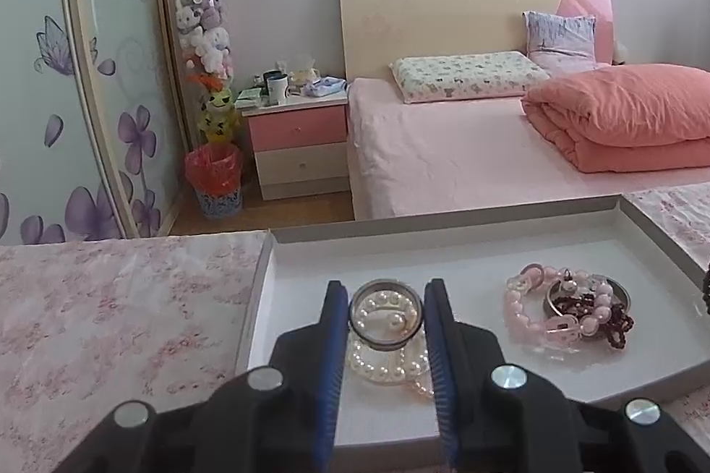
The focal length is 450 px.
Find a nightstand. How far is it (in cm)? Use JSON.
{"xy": [298, 137], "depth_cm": 193.3}
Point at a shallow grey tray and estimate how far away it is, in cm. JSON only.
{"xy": [675, 352], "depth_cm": 24.3}
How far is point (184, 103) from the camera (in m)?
2.112
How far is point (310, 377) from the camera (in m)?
0.081
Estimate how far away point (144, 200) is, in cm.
162.5
